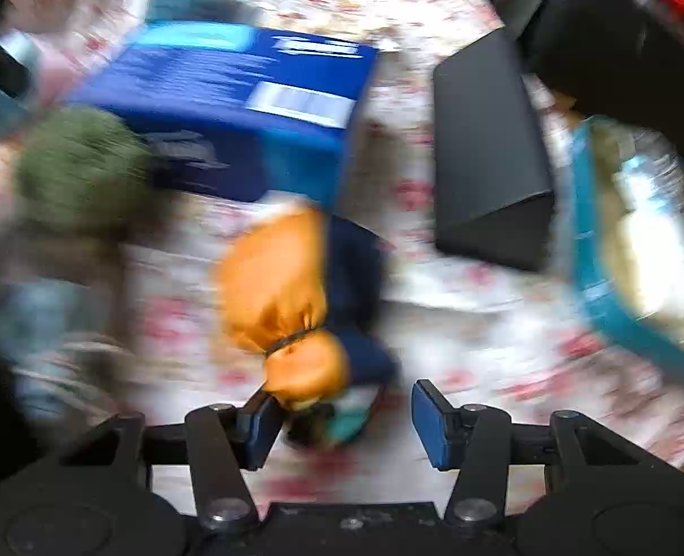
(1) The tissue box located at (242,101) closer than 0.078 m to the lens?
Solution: no
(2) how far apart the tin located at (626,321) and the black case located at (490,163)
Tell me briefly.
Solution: ~0.112 m
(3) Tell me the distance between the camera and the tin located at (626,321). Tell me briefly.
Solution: Looks like 0.188 m.
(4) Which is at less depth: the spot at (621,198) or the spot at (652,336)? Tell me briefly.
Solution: The spot at (652,336).
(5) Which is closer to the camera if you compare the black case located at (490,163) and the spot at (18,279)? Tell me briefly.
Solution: That's the spot at (18,279).
